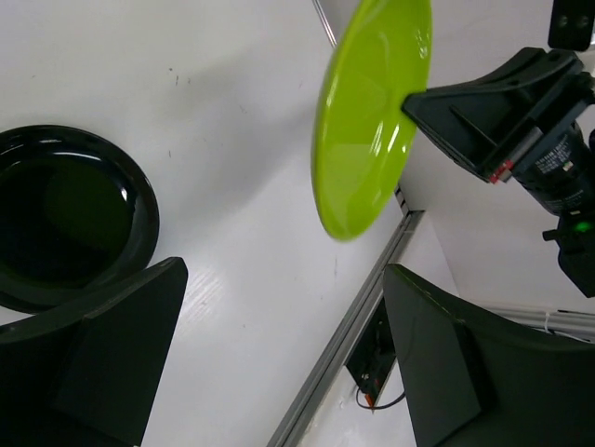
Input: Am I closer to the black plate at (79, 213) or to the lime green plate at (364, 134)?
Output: lime green plate
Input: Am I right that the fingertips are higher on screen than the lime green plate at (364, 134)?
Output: no
